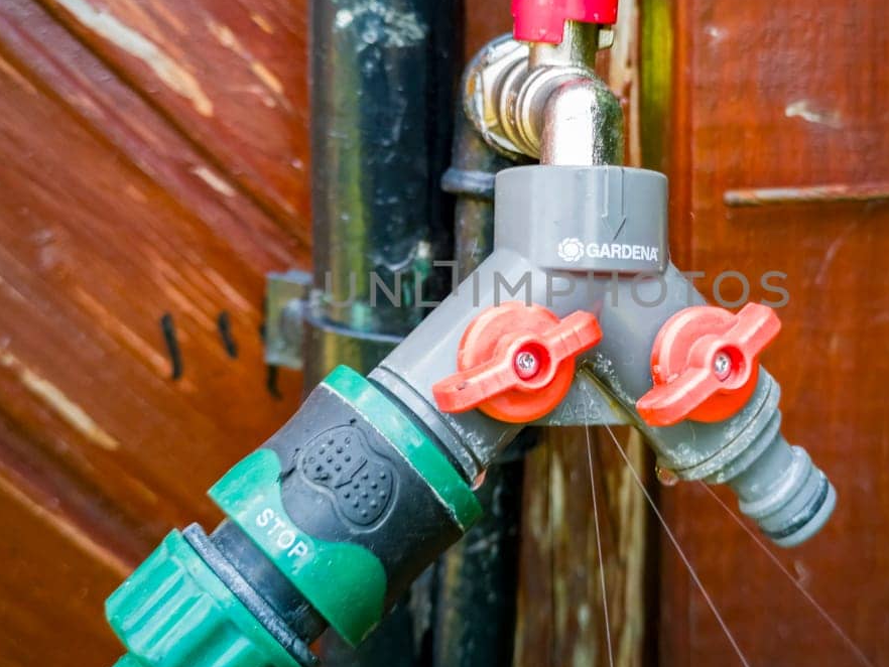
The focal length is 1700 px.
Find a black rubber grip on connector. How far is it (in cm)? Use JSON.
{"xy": [359, 490], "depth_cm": 34.9}
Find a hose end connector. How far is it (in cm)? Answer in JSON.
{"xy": [785, 494], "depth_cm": 37.9}
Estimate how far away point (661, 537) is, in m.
0.556
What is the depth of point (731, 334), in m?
0.357
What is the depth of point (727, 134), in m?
0.517
